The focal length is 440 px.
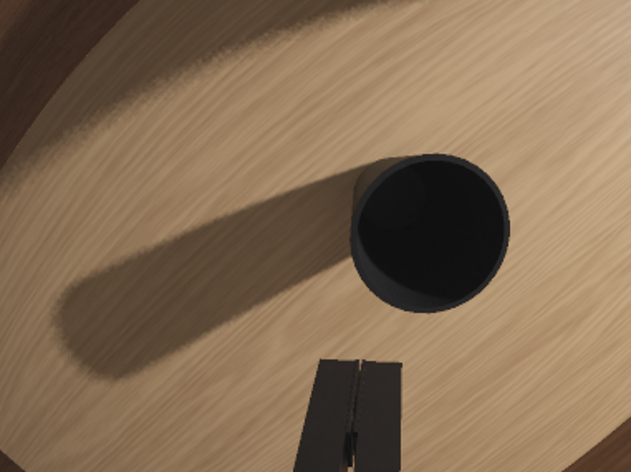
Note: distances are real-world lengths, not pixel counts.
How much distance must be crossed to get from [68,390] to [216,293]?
177 millimetres

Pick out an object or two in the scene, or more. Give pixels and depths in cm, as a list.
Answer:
- cup (428, 231): 27.5 cm

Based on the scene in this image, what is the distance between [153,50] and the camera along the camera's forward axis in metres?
0.273

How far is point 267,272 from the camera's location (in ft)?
1.029

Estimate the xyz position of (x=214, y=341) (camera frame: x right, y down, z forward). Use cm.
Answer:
(-7.9, 7.9, 32.7)

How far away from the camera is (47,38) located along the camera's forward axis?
85.0 cm

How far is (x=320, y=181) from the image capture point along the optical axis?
0.976 ft

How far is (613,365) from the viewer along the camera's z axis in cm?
34.1

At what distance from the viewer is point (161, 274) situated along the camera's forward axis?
1.027ft

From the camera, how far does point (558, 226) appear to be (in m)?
0.306

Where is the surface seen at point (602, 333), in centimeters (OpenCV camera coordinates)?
(25.8, 8.5, 33.2)

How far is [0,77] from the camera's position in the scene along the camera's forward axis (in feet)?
2.840
